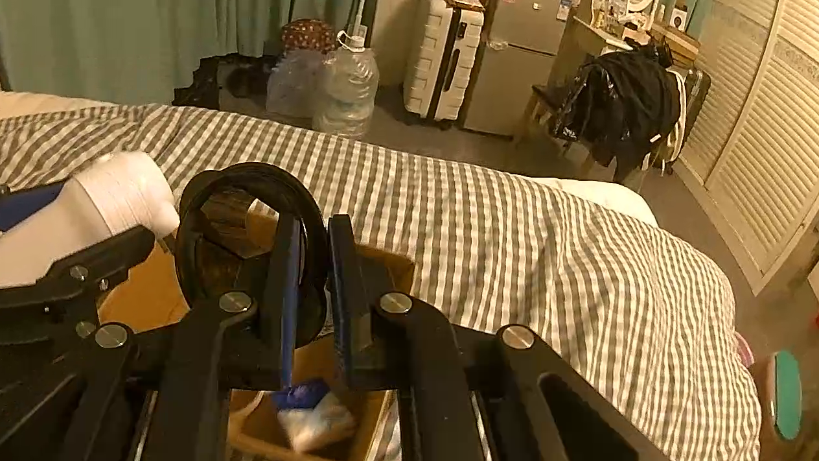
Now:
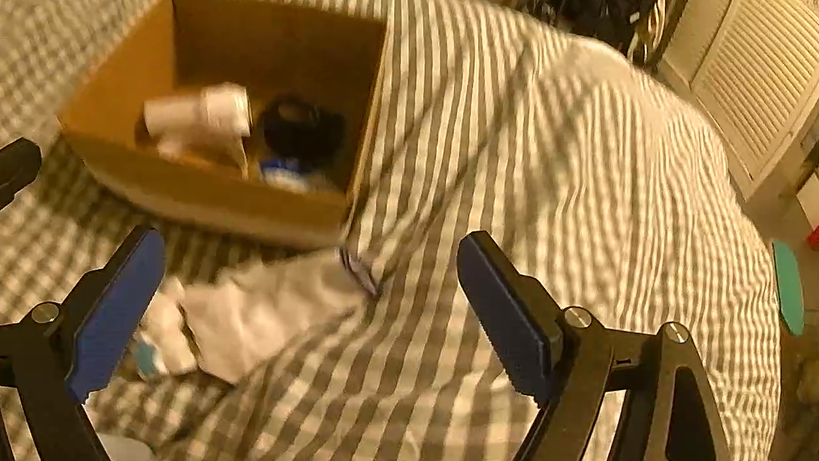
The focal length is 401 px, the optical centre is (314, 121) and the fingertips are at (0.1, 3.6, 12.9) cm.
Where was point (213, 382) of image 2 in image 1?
out of view
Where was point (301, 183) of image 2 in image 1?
[314, 418]
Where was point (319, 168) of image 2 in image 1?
[332, 391]
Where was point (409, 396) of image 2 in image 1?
out of view
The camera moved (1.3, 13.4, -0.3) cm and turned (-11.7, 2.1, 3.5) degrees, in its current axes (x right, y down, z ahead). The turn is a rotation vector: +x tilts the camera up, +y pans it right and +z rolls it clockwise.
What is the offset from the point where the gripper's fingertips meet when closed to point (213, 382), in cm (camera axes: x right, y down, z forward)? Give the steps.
Match in image 1: out of view, so can't triangulate
Depth ≈ 22.4 cm
Right of the camera ≈ -6.9 cm
Down from the camera ≈ 17.8 cm
Offset = (right, down, depth) − fingertips = (-6.9, 17.8, 22.4) − (0.1, 3.6, 12.9) = (-7.0, 14.2, 9.5) cm
Is that point where the fingertips would close? no
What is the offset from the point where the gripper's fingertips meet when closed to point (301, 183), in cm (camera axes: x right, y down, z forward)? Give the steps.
Match in image 1: (314, 418)
Lens distortion: too large to triangulate
Depth ≈ 28.9 cm
Right of the camera = (x − centre x) × depth ÷ focal length = (301 − 314) × 28.9 ÷ 401 = -0.9 cm
Down from the camera = (y − centre y) × depth ÷ focal length = (183 − 121) × 28.9 ÷ 401 = 4.5 cm
Offset = (right, down, depth) − fingertips = (-0.9, 4.5, 28.9) − (0.1, 3.6, 12.9) = (-1.0, 0.9, 16.0) cm
Is that point where the fingertips would close? no
